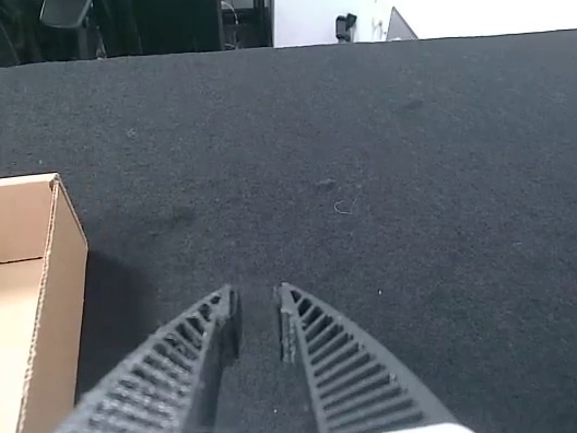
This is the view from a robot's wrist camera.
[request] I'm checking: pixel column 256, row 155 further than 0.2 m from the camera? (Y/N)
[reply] Y.
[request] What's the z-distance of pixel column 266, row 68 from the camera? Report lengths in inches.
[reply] Approximately 14.5 in.
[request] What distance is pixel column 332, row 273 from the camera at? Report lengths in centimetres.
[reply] Approximately 24.4 cm.
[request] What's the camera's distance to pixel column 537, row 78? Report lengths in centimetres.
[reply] Approximately 35.9 cm.
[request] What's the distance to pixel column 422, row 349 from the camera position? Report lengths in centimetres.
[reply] Approximately 21.7 cm.
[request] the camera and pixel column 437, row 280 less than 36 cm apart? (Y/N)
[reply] Y.
